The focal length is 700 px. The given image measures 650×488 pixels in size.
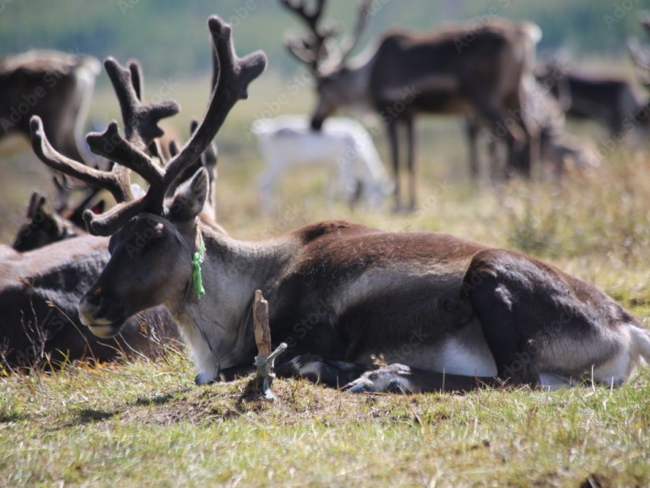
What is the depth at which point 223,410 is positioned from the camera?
12.4ft

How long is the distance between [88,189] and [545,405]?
243 inches

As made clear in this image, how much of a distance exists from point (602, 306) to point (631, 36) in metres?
68.0

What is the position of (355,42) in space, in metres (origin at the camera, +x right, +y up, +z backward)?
(0.59, 3.88, -13.55)

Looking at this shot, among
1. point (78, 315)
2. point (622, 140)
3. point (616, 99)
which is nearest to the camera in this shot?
point (78, 315)

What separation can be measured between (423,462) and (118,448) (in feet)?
4.75

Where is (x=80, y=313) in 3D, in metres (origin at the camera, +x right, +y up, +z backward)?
(-1.42, -0.40, -4.08)

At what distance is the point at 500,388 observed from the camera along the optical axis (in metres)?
3.88

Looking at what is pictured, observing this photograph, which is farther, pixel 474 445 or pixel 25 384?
pixel 25 384

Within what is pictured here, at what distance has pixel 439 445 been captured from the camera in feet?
10.7

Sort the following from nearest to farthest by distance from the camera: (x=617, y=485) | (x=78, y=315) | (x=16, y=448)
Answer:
1. (x=617, y=485)
2. (x=16, y=448)
3. (x=78, y=315)

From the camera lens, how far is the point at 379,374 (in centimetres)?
403

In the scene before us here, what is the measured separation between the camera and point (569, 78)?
21879 mm

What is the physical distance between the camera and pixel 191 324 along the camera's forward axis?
466 cm

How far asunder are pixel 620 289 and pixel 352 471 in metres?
3.45

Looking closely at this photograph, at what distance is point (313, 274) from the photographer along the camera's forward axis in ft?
14.8

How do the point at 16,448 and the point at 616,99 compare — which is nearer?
the point at 16,448

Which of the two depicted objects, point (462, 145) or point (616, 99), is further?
point (462, 145)

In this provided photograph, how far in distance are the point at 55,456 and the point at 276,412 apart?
1097mm

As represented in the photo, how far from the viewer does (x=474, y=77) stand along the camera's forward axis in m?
10.8

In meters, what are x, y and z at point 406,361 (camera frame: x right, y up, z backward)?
(0.49, -0.72, -4.26)

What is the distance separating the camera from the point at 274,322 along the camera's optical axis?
14.8ft

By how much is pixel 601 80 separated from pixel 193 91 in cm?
5840
